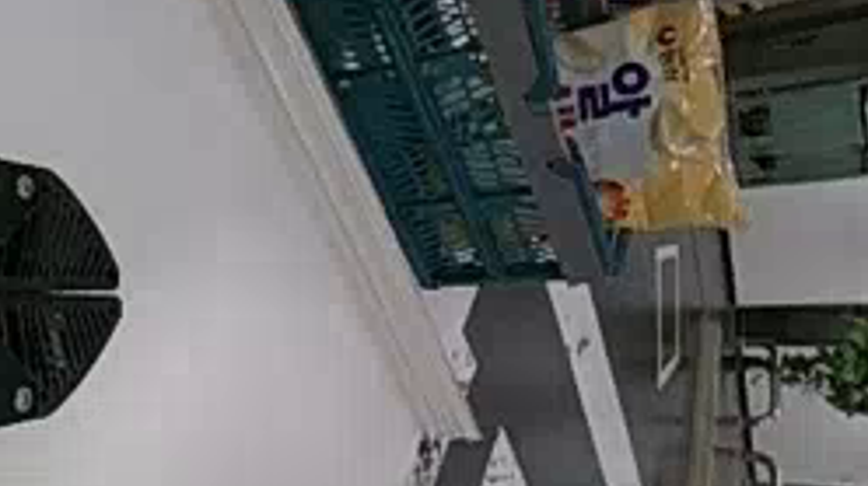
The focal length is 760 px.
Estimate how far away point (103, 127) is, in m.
0.36
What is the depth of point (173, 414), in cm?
39.4
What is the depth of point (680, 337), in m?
6.67
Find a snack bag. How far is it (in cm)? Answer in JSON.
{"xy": [638, 106], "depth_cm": 56.0}
